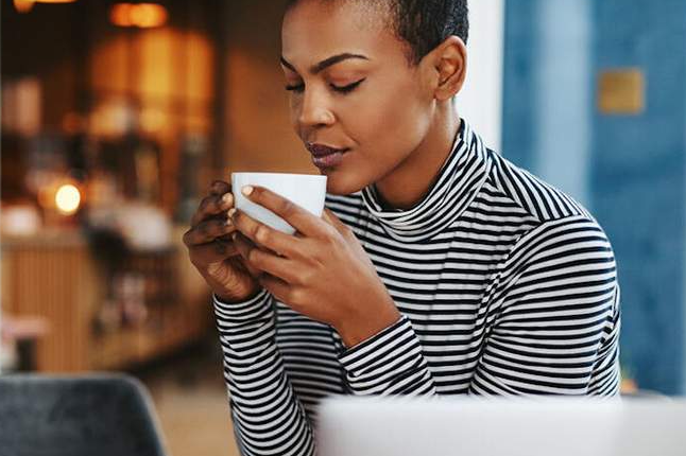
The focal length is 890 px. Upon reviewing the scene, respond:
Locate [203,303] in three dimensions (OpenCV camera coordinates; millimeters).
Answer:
(-1029, 560, 6539)

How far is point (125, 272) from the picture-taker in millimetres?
5298

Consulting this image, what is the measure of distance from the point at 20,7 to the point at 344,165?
19.7 feet

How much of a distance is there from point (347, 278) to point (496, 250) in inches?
12.3

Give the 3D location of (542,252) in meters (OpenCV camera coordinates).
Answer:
(0.24, 0.03, 1.08)

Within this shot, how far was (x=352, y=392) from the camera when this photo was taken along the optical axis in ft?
3.63

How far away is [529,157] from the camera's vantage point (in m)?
2.31

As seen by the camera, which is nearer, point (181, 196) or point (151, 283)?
point (151, 283)

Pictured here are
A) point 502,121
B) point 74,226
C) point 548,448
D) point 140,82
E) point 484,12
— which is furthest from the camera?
point 140,82

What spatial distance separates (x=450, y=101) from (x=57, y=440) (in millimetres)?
846

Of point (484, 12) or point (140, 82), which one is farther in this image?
point (140, 82)

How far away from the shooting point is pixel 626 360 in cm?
244

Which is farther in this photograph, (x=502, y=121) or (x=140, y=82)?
(x=140, y=82)

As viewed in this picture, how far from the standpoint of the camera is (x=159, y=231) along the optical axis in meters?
5.48

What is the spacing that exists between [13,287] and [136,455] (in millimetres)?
3261

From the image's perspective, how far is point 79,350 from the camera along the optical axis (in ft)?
15.5

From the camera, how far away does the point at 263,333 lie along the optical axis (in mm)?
1155

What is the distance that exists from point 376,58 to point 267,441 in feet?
1.68

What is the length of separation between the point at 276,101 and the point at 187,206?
1.26 meters

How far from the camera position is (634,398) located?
1261 mm

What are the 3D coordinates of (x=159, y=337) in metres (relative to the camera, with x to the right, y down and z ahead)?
(-1.20, 0.72, 5.78)

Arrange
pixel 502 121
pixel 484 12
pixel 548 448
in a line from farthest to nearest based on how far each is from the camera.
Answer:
pixel 502 121 → pixel 484 12 → pixel 548 448

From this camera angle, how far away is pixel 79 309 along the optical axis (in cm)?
469
